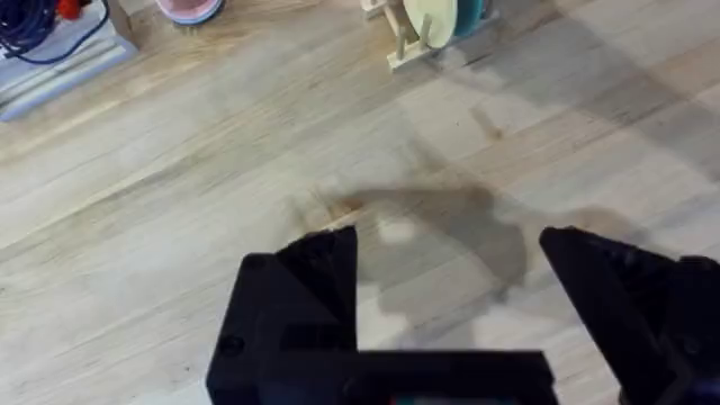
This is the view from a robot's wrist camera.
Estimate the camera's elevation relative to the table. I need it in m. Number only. 0.441
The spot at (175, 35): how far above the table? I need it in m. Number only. 0.000
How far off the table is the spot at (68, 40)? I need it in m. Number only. 0.043
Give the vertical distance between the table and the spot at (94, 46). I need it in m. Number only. 0.027
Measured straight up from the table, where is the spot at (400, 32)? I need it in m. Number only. 0.020
